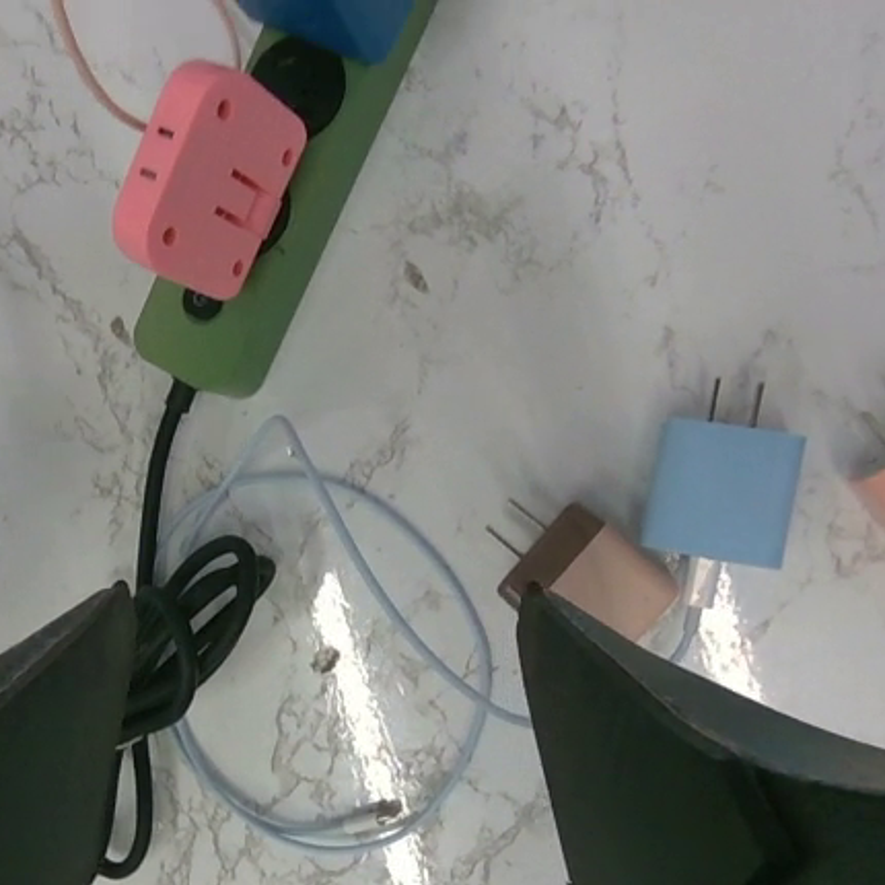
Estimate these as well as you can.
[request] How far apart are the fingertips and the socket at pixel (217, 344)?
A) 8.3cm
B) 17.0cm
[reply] B) 17.0cm
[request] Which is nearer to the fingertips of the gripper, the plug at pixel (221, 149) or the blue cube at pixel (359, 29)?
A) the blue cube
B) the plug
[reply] B) the plug
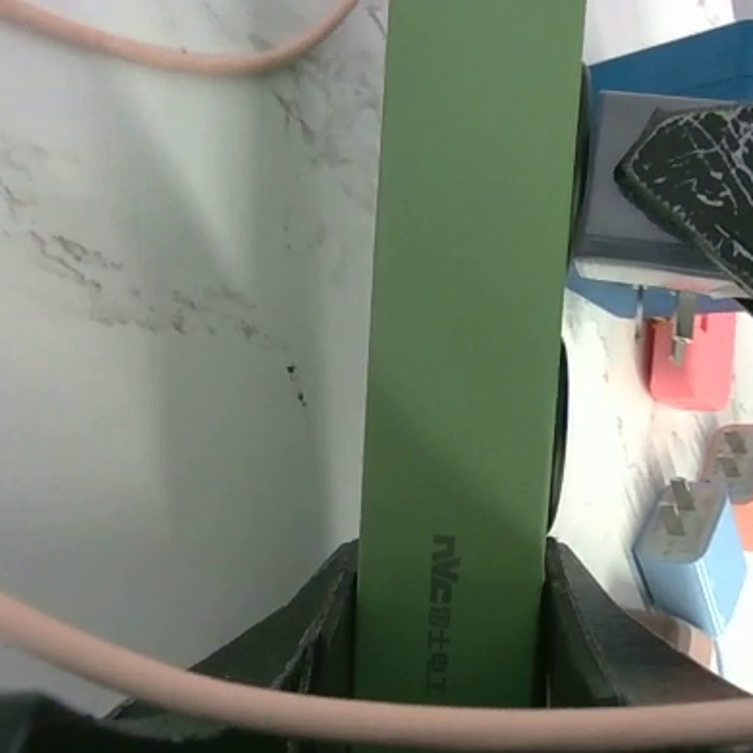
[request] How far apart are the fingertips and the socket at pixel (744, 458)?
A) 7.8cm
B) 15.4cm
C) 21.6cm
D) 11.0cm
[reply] C) 21.6cm
